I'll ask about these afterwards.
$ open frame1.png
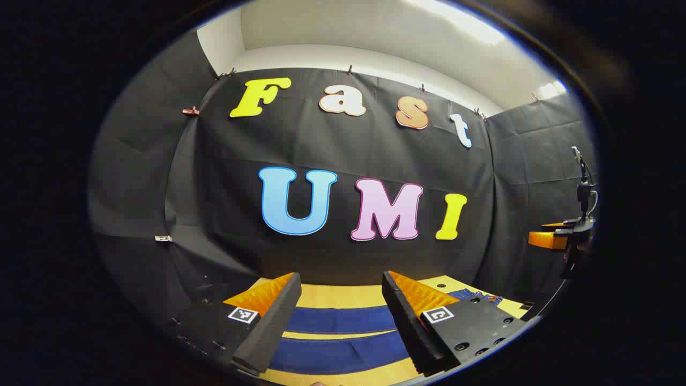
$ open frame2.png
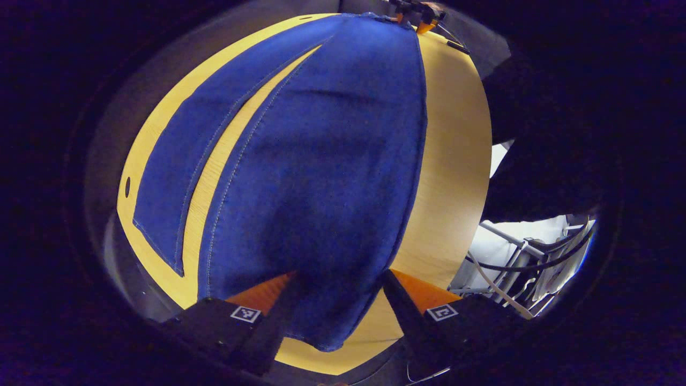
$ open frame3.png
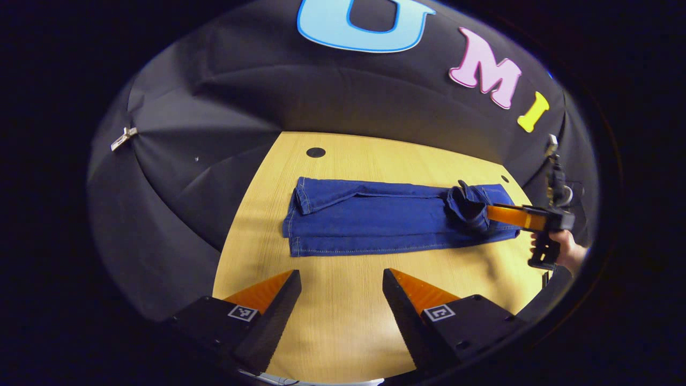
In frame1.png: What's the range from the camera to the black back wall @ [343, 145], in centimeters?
roughly 79.6 cm
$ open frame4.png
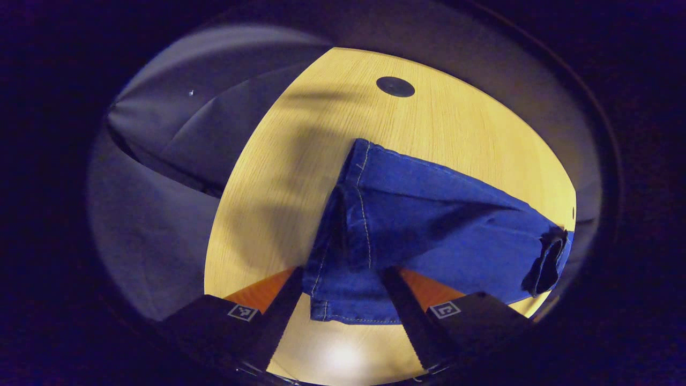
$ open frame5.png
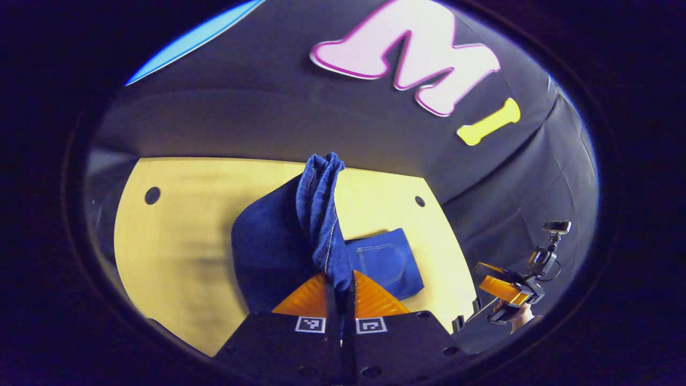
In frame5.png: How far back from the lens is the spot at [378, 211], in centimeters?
roughly 48.4 cm
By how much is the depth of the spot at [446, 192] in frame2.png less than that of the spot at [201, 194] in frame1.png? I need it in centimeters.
55.4 cm
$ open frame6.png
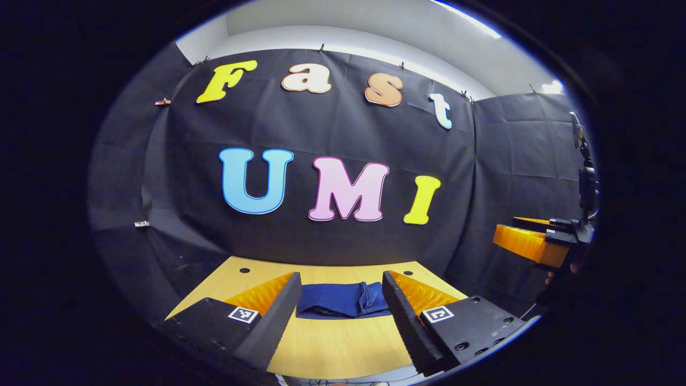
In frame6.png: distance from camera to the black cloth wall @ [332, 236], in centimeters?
roughly 81.2 cm
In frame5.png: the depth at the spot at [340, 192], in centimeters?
roughly 46.7 cm
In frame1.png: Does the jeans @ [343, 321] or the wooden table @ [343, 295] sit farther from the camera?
the wooden table
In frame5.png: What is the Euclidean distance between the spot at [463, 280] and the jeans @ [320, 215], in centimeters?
roughly 67.0 cm
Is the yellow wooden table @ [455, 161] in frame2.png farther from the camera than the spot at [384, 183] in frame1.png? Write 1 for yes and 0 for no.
0
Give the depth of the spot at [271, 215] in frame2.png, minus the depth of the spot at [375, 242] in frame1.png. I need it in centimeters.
-64.5 cm
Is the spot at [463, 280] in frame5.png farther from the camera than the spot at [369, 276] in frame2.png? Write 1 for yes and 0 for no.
1
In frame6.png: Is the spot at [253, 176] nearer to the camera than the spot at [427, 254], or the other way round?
the spot at [253, 176]
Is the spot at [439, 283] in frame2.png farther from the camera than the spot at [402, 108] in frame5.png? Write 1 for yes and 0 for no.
0
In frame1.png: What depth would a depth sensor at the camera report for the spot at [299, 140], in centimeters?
roughly 77.0 cm
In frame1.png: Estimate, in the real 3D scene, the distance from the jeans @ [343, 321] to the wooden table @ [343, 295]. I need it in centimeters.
roughly 22.6 cm
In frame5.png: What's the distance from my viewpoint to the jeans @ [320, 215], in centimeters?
roughly 12.8 cm
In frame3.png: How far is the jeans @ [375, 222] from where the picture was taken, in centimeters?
roughly 31.9 cm
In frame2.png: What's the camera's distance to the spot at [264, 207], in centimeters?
roughly 14.5 cm
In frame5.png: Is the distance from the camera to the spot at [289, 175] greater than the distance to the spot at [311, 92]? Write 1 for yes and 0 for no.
1
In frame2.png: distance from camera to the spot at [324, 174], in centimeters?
roughly 14.7 cm
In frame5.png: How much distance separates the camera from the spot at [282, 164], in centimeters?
roughly 43.3 cm
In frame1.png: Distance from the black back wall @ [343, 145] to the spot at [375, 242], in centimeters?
roughly 56.1 cm
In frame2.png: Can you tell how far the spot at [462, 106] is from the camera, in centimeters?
roughly 15.2 cm
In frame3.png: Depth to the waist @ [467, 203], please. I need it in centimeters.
roughly 33.3 cm
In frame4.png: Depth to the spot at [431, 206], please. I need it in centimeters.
roughly 14.9 cm
